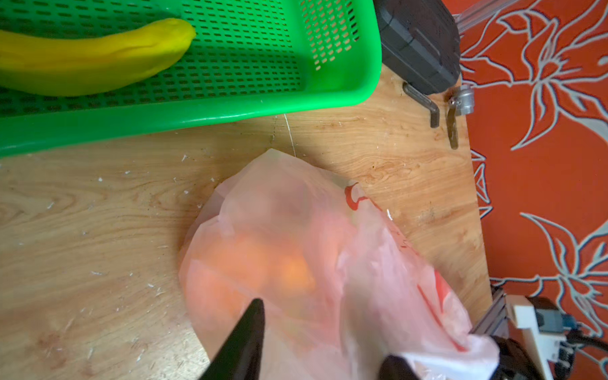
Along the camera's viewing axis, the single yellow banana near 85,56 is 15.7 cm out.
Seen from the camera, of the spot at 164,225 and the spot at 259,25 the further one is the spot at 259,25.
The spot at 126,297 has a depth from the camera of 19.6 cm.
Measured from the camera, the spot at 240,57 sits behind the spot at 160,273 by 4.2 cm.
